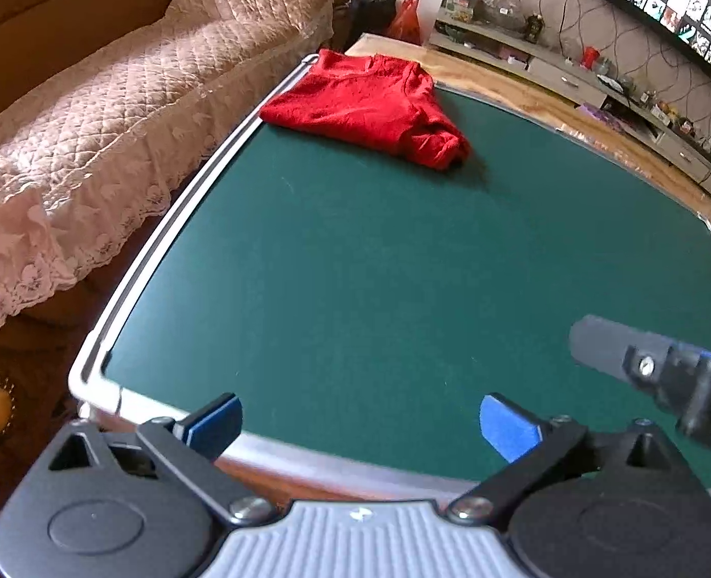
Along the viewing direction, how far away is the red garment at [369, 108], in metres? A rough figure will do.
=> 0.41
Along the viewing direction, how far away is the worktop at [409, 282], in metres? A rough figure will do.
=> 0.29
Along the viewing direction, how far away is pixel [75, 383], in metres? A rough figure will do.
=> 0.19
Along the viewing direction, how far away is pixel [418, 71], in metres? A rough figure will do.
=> 0.51
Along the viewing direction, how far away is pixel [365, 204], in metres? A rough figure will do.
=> 0.34
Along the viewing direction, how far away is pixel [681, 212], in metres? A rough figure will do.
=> 0.56
